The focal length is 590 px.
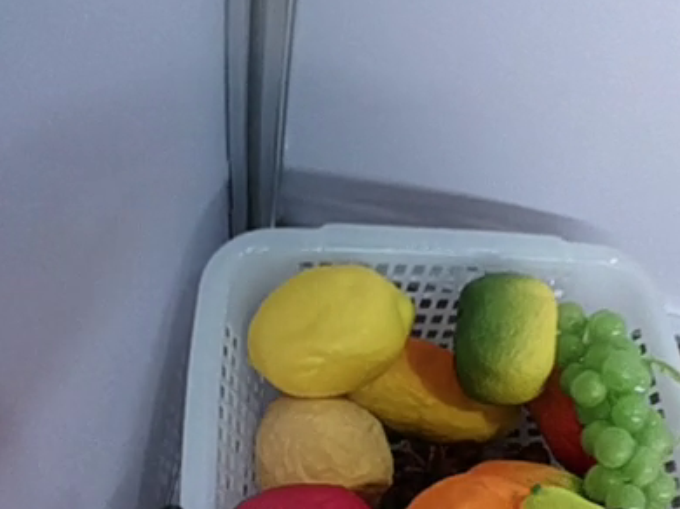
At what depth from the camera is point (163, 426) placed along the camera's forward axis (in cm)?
32.0

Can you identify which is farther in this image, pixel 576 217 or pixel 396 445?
pixel 576 217

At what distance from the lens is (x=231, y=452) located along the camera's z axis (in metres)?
0.273

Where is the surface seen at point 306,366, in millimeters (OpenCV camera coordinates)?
(-17, 54, 280)

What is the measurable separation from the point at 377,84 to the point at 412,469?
0.218 metres

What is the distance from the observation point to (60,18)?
12.4cm

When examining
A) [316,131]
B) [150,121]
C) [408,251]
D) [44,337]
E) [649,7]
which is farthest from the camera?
[316,131]

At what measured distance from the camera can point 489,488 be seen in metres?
0.205

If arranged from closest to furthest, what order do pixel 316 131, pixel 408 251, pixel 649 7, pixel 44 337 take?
pixel 44 337
pixel 649 7
pixel 408 251
pixel 316 131

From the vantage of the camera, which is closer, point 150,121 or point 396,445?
point 150,121

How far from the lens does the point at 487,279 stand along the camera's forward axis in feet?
0.986

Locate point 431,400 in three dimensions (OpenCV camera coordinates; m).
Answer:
(0.050, 0.081, 0.316)

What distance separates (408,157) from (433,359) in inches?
4.99

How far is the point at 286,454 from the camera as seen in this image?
27.9cm

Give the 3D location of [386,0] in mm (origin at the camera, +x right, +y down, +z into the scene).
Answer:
(22, -128, 276)

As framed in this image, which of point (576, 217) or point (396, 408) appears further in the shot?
point (576, 217)

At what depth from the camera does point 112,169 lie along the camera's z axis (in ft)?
0.608

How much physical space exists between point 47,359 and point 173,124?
11.7cm

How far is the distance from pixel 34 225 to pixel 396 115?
0.788 feet

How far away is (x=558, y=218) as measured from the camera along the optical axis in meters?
0.381

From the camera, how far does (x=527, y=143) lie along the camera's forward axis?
33.4cm

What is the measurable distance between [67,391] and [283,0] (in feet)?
0.668
